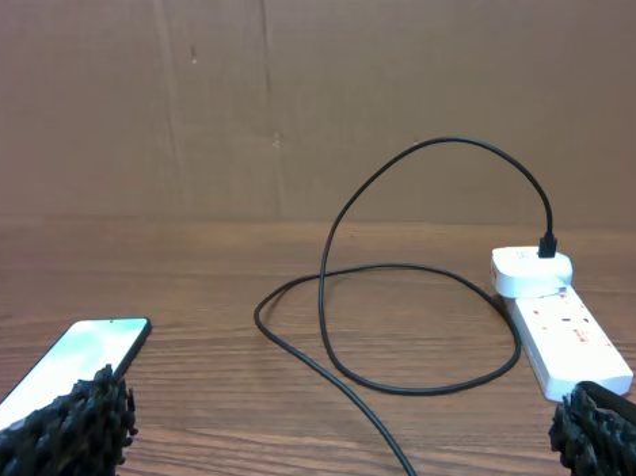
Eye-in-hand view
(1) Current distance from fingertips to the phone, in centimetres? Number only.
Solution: 37.3
